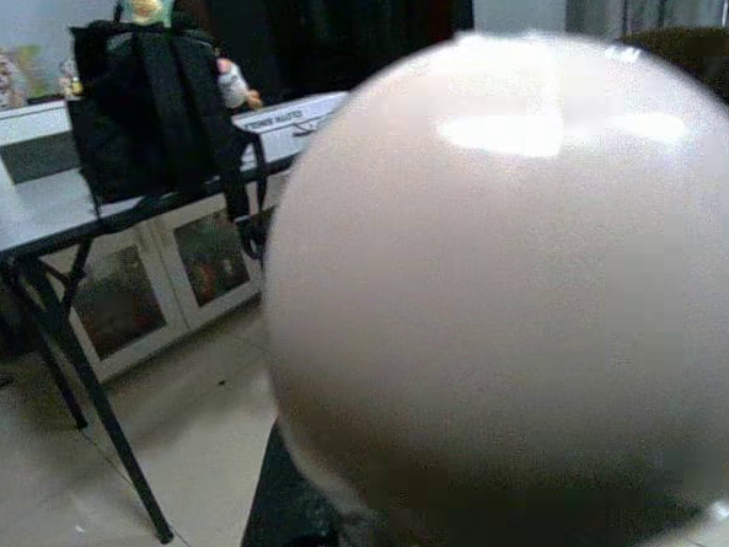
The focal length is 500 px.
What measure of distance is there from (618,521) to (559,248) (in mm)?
37

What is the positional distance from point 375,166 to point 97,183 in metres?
0.869

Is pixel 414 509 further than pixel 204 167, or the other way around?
pixel 204 167

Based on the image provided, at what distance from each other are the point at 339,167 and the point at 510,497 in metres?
0.046

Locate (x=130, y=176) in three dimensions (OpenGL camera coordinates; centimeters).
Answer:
(-38.2, 15.9, -82.2)

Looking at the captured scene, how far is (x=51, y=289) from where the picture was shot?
782mm

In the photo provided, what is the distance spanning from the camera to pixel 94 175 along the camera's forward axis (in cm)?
80.3

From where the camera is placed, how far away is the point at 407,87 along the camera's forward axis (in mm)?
66

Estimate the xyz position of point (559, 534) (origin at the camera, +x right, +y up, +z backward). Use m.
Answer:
(0.025, -0.033, -0.063)

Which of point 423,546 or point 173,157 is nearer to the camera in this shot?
point 423,546

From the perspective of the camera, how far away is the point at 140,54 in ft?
2.335

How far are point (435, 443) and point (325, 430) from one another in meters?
0.018

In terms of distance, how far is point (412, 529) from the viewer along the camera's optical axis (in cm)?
6.9

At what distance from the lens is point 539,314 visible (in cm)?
5.3

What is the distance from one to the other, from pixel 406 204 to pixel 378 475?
37mm

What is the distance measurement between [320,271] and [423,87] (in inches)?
1.07

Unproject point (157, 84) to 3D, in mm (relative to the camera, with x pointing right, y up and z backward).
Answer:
(-296, 271, -719)

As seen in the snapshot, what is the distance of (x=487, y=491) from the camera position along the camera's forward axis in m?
0.061

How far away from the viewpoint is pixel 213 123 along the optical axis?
783 millimetres

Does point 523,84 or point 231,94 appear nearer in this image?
point 523,84

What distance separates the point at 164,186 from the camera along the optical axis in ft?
2.727
